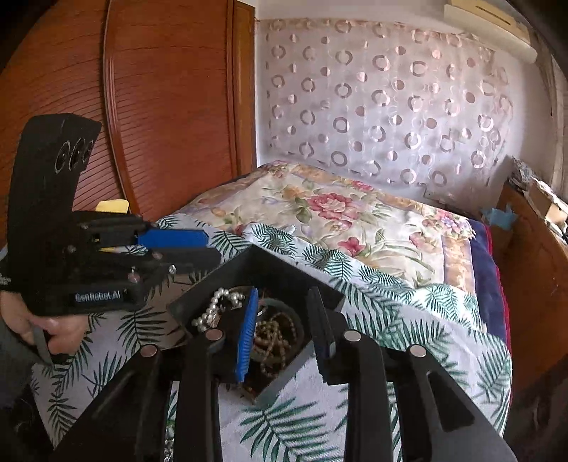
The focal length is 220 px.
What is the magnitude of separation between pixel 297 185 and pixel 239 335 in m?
1.143

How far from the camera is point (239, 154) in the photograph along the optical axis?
1287mm

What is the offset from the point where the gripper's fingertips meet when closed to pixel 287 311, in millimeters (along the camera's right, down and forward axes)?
(3, 38, 92)

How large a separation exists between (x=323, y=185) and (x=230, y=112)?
685mm

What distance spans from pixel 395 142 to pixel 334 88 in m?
0.695

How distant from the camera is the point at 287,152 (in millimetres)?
2085

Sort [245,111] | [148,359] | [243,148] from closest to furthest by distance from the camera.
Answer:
[148,359] < [243,148] < [245,111]

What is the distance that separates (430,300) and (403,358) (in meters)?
0.616

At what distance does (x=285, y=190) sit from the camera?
1121 millimetres

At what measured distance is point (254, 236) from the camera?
0.726 meters

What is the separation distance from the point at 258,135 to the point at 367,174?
1.184 m

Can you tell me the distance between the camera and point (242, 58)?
1.469 meters

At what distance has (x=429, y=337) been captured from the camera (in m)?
0.202

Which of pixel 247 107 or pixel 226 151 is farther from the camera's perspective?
pixel 247 107

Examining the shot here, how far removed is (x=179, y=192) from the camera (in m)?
0.994

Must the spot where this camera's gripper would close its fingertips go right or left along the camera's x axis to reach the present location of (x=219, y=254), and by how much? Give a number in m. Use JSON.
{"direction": "left", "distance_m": 0.050}

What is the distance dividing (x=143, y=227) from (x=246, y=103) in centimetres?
211.1

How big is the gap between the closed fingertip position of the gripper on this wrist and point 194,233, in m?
0.101

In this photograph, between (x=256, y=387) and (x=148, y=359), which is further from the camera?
(x=256, y=387)

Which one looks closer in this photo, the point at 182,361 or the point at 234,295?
the point at 182,361

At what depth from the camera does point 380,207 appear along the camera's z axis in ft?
3.393

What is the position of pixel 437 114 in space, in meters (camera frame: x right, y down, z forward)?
(1.217, -0.985, 1.191)

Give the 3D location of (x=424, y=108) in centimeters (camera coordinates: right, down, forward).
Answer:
(111.7, -103.6, 122.9)

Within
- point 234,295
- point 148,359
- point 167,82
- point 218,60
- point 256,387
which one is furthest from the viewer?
point 218,60

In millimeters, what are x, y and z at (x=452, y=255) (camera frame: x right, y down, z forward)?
(723, 69, 724)

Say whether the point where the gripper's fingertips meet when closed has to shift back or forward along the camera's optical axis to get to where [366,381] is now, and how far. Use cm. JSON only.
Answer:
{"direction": "back", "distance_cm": 7.7}

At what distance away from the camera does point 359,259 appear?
71.4 centimetres
